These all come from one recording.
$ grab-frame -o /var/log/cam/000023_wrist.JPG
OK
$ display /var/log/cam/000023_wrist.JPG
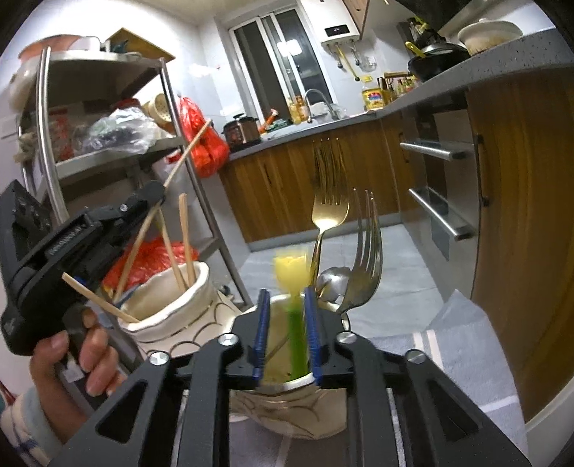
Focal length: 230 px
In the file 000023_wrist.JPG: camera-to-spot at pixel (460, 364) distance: 13 cm
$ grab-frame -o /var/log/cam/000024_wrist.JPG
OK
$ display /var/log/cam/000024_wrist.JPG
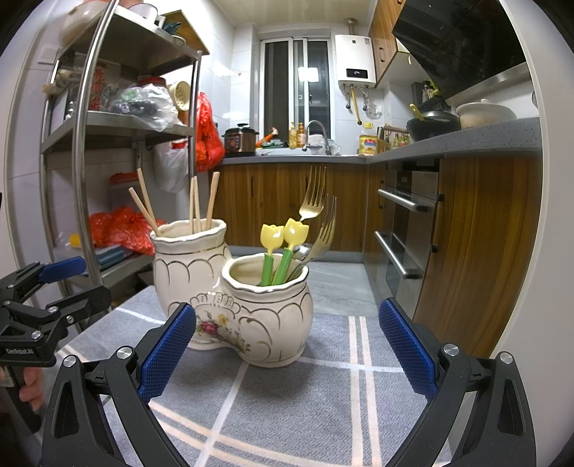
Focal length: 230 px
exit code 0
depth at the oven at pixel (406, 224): 73 cm
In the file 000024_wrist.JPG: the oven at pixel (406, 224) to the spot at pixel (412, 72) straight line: 135 cm
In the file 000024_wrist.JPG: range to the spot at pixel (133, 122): 50 cm
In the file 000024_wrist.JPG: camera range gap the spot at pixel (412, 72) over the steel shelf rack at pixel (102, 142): 53 cm
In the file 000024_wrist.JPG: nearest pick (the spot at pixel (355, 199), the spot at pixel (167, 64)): the spot at pixel (167, 64)
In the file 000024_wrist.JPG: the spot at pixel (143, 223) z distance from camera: 68 cm
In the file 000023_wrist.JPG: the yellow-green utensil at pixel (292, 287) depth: 14 cm
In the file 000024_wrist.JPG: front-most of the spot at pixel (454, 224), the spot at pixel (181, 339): the spot at pixel (181, 339)
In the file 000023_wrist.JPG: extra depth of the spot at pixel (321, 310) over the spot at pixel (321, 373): 3 cm
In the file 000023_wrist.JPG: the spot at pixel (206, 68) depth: 160 cm
